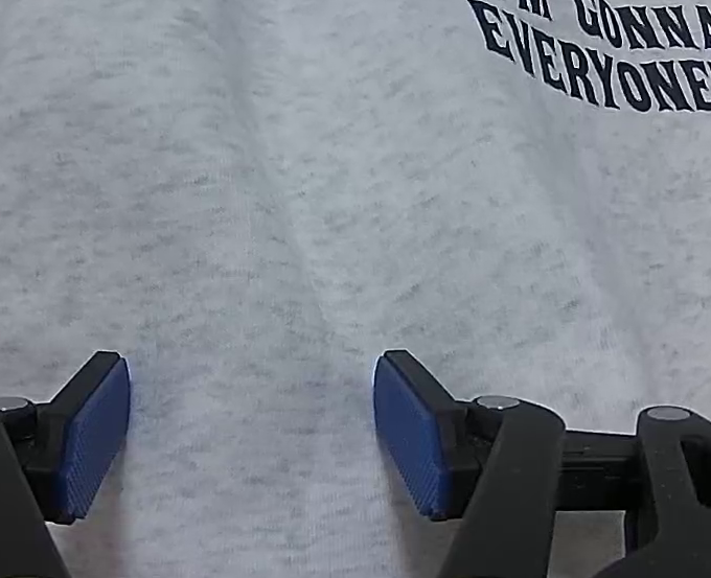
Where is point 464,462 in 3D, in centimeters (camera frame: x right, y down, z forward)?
(1.5, 2.3, 10.2)

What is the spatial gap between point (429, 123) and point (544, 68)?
48mm

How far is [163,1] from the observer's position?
186mm

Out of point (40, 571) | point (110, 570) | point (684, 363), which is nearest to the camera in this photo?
point (40, 571)

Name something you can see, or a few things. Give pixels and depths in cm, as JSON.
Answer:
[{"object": "light grey sweatshirt", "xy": [252, 72], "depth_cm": 20.0}]

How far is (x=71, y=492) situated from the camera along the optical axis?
9.5cm

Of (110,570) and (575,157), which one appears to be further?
(575,157)

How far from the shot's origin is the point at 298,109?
199mm

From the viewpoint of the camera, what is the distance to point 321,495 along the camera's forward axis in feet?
0.512

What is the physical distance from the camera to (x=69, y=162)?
0.552 feet

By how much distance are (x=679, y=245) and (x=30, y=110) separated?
0.561 ft

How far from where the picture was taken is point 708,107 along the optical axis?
0.222 metres

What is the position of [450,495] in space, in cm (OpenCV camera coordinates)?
(1.3, 2.8, 10.3)

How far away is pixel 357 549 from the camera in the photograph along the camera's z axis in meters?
0.154

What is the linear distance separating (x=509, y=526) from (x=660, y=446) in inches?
1.08

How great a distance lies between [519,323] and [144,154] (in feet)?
0.304

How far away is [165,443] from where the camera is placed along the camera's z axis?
0.154 metres

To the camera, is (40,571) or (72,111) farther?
(72,111)
